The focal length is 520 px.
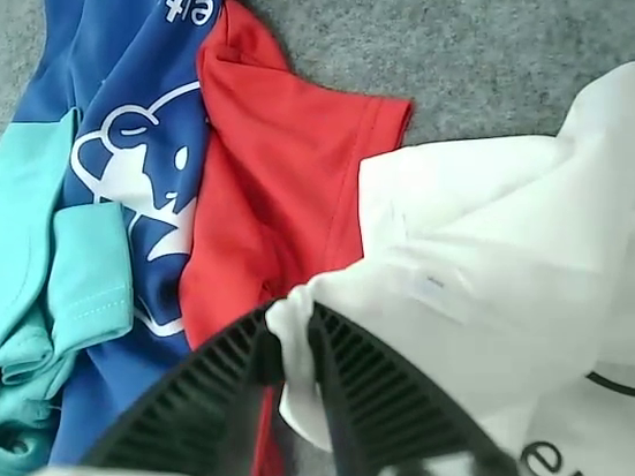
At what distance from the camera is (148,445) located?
8.5 centimetres

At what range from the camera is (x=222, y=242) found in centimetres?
20.7

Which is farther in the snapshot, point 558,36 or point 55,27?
point 55,27

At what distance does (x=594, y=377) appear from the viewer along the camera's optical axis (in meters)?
0.164

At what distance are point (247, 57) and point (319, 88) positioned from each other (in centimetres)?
3.7

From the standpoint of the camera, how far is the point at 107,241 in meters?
0.211

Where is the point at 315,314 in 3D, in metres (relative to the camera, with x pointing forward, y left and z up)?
(0.128, 0.001, -0.019)

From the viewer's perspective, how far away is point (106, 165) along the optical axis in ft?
0.753

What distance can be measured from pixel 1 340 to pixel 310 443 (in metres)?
0.124

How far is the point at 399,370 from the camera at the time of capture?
0.102m

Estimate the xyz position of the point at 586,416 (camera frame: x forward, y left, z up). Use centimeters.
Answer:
(16.3, -8.4, -5.6)

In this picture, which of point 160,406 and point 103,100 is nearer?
point 160,406

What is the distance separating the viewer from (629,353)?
6.34 inches

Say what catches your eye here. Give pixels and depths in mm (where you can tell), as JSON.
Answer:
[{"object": "white cloth", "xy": [512, 249]}, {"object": "red shirt", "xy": [282, 180], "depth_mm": 218}]

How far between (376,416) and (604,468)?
0.363 ft

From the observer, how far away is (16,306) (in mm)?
211

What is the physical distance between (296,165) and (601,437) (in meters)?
0.146

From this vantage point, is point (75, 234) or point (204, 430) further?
point (75, 234)
